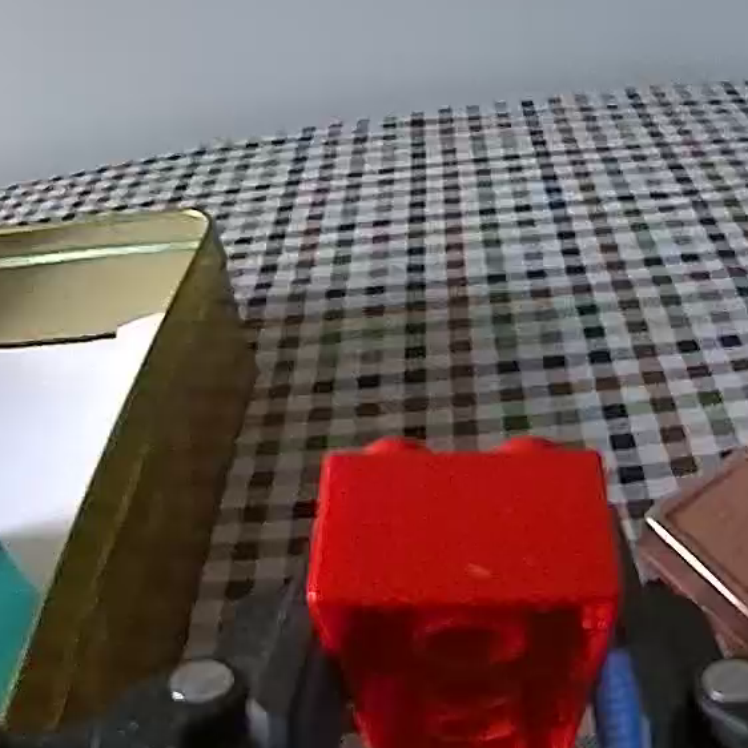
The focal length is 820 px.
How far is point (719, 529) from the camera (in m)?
0.16
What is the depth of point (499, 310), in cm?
26.0
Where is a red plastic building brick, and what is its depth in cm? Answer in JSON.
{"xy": [465, 599], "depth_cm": 7.6}
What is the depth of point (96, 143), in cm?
40.0
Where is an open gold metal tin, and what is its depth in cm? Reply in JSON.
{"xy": [212, 346], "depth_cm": 20.5}
